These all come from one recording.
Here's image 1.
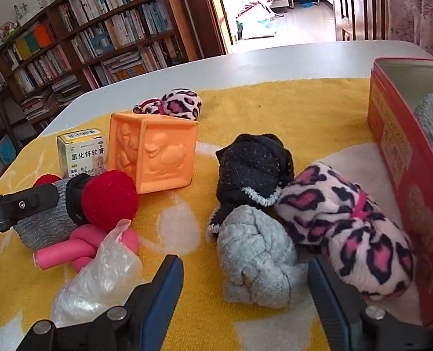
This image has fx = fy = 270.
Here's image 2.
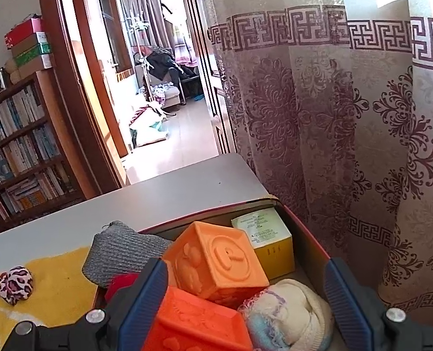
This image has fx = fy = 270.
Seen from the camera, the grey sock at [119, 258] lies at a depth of 19.2 centimeters.
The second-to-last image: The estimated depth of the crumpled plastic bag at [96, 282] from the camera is 12.4 centimeters.
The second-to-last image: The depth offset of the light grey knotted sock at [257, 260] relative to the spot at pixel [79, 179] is -8.1 centimeters.
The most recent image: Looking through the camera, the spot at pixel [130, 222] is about 40.4 centimeters away.
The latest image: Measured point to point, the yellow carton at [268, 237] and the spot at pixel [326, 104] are 18.9 centimeters apart.
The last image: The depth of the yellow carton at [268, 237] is 22.0 centimeters.
